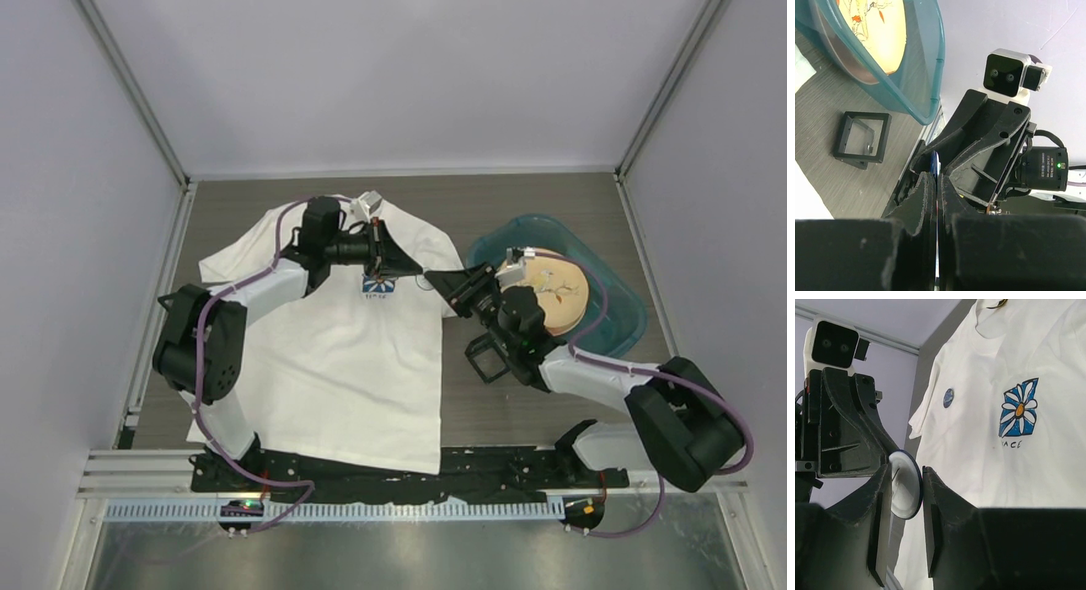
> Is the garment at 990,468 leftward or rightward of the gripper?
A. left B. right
B
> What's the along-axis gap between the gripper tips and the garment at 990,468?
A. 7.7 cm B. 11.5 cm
B
